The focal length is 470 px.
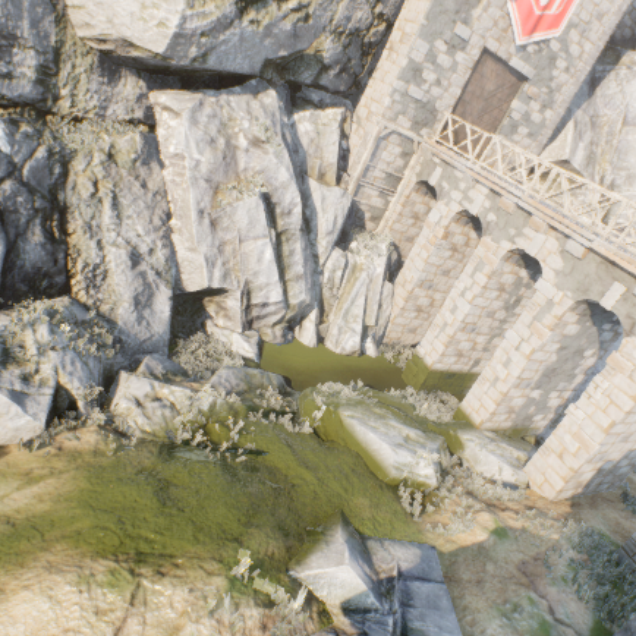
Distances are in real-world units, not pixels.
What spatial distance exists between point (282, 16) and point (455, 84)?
7.38 metres

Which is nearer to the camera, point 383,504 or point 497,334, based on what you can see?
point 383,504

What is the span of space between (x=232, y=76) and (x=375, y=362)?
1168 centimetres

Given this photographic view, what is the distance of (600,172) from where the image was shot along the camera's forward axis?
22.7 metres

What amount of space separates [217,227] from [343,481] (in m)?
8.85

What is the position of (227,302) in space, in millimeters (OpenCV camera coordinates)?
(-2982, -541, 16319)

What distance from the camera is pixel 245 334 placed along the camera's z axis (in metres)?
16.6

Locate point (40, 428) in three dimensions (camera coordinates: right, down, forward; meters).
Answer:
(-5.80, 2.32, 10.65)

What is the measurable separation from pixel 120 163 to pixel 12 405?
7392 millimetres

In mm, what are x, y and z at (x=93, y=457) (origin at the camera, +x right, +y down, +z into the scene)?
(-4666, 2929, 10506)

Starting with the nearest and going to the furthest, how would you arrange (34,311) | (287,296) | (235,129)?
(34,311) → (235,129) → (287,296)

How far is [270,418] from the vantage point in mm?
12931

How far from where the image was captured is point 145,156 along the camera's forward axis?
14.7 metres

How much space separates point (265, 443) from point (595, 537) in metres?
8.47

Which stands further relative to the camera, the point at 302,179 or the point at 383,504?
the point at 302,179

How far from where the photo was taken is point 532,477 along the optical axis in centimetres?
1331

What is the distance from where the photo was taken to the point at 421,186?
64.1 ft

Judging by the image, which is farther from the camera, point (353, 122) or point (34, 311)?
point (353, 122)

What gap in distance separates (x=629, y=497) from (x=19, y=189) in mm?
19359

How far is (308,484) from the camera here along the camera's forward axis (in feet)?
36.5

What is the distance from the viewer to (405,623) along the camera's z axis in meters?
8.62

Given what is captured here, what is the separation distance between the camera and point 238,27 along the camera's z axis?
14.0 meters

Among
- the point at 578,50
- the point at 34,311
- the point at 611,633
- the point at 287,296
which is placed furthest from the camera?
the point at 578,50
